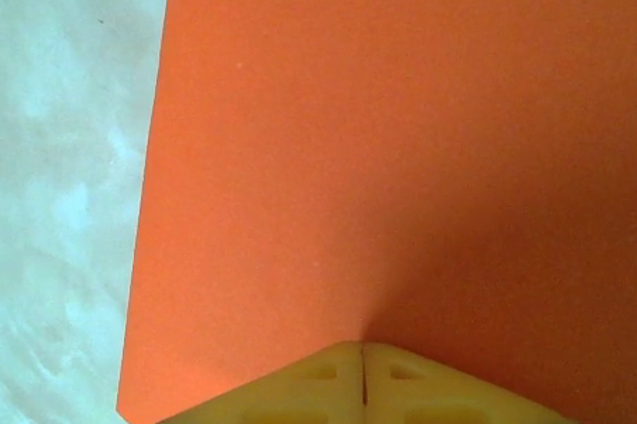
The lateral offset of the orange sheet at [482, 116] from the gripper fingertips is 16 millimetres to the right.
